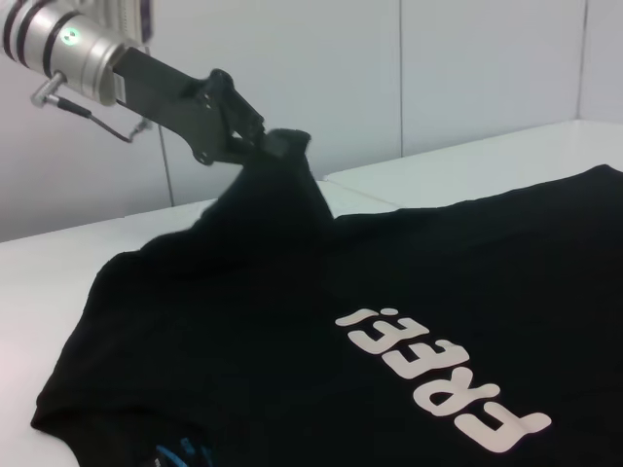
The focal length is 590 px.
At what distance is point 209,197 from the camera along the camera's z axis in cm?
86.9

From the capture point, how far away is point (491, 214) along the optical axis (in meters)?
0.663

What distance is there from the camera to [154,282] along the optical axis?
1.723 ft

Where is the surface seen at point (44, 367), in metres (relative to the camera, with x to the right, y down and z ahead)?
(-0.196, 0.095, 0.428)

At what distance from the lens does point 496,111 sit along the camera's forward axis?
1.057 meters

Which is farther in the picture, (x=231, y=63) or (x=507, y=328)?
(x=231, y=63)

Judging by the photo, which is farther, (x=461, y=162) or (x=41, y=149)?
(x=461, y=162)

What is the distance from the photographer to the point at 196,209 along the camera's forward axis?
77.6 centimetres

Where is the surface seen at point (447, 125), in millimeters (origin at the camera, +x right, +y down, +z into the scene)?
(225, -189, 1021)

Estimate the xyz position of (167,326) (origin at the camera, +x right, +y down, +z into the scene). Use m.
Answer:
(-0.116, 0.071, 0.461)

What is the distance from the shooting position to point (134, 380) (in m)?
0.393

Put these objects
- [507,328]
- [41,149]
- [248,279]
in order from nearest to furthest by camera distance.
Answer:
[507,328], [248,279], [41,149]

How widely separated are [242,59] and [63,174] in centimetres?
28.8

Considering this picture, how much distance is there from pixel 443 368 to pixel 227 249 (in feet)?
0.808

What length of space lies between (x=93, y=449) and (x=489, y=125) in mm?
904

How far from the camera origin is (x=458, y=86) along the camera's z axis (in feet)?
3.304

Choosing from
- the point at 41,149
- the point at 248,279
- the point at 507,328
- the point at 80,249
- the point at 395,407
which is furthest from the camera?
the point at 41,149

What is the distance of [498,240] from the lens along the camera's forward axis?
589 mm

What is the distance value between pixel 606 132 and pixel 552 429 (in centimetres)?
84.7

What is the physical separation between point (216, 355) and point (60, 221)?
1.532ft

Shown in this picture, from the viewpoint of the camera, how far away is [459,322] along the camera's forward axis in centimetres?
44.0

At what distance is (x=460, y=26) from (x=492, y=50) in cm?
7.9

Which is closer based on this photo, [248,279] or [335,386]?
[335,386]
